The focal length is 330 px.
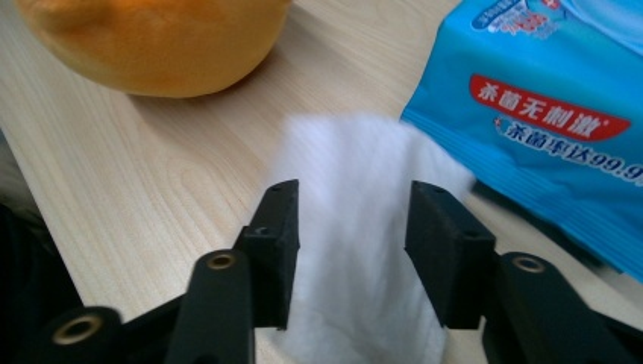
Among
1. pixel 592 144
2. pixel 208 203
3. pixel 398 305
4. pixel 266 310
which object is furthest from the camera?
pixel 208 203

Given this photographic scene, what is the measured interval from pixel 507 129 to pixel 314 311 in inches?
3.97

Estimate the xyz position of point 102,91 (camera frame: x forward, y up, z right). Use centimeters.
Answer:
(21.4, 5.9, -14.3)

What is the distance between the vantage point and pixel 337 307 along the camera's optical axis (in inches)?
5.11

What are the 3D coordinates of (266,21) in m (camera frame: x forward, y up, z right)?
(0.162, 0.079, -0.027)

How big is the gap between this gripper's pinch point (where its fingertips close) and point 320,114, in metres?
0.09

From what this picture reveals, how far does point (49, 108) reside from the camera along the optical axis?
212 mm

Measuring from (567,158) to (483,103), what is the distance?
3.4 centimetres

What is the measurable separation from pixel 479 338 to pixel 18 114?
0.29 meters

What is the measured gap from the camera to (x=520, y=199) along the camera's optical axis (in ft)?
0.42

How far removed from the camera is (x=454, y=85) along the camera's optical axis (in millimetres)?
129

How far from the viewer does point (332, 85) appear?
7.77 inches

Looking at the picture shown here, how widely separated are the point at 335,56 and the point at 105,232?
16.4 cm

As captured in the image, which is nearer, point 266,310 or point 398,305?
point 266,310

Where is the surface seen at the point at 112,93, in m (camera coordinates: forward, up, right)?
(0.213, 0.058, -0.135)

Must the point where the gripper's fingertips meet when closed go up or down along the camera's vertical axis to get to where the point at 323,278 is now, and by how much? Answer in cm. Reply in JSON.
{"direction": "down", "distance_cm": 3.3}

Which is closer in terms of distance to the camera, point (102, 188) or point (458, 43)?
point (458, 43)

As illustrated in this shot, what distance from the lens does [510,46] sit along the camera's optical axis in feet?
0.37

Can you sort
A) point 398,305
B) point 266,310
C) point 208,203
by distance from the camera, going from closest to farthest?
1. point 266,310
2. point 398,305
3. point 208,203

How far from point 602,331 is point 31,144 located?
26.7 centimetres

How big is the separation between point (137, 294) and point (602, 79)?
0.642 feet

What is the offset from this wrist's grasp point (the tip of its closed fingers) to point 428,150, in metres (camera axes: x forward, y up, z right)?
(0.025, 0.019, 0.036)

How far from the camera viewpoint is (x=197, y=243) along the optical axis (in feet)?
0.51

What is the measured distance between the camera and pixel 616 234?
0.11 meters

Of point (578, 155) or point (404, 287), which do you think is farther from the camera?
point (404, 287)

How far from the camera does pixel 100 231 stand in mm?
165

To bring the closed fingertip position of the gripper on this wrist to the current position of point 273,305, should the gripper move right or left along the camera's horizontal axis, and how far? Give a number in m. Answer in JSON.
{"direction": "left", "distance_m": 0.020}
